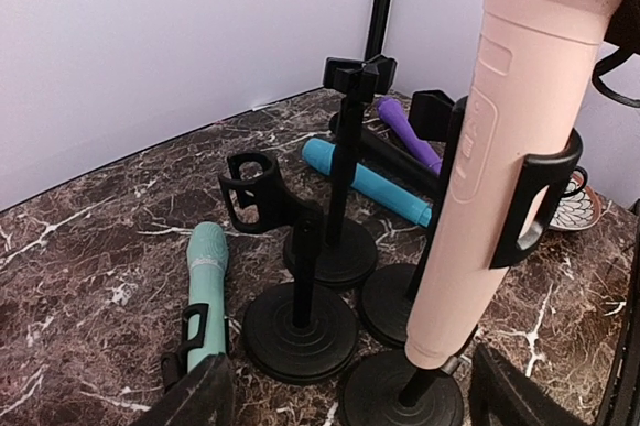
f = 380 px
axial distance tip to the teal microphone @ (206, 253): 0.228 m.
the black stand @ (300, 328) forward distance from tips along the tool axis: 0.178 m.
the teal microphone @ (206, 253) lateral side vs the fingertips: Left.
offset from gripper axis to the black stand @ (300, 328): Left 0.043 m and down 0.175 m.
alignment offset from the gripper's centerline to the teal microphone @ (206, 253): Left 0.140 m and down 0.130 m.
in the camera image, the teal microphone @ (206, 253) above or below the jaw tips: Above.
